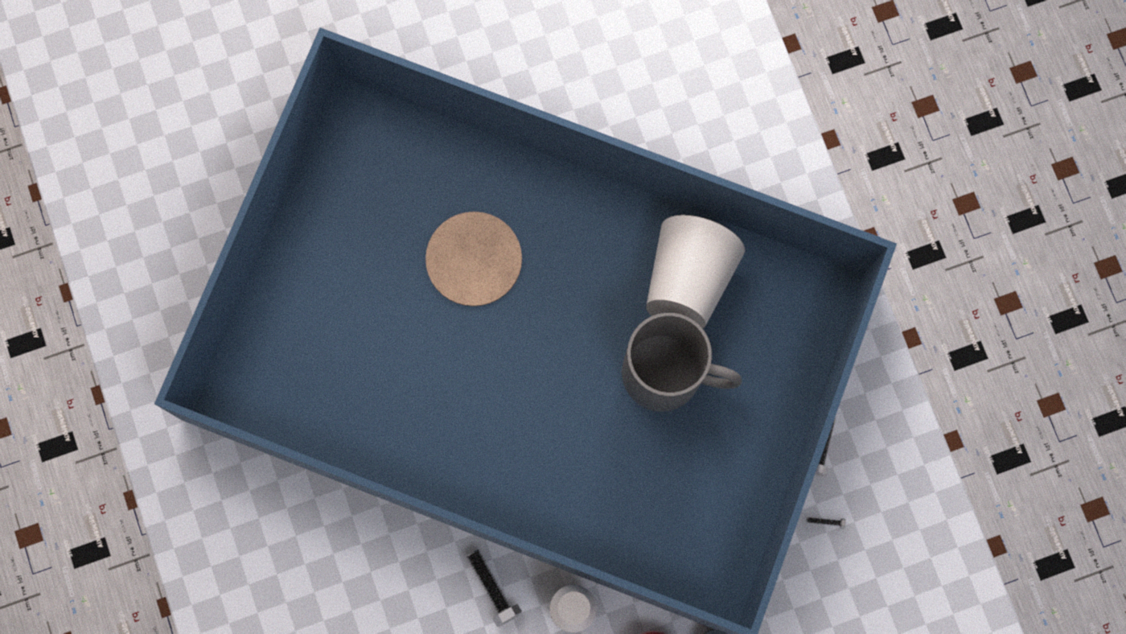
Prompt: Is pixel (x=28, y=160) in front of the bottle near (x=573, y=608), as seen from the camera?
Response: no

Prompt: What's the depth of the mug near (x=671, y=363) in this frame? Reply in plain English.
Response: Roughly 165 centimetres from the viewpoint.

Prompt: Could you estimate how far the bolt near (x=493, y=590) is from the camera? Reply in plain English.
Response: 159 centimetres, roughly.

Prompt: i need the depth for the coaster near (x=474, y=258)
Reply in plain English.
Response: That's 167 centimetres.

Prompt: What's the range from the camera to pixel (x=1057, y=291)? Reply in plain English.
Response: 244 centimetres, roughly.

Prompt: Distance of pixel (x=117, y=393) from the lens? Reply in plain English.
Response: Its depth is about 164 centimetres.

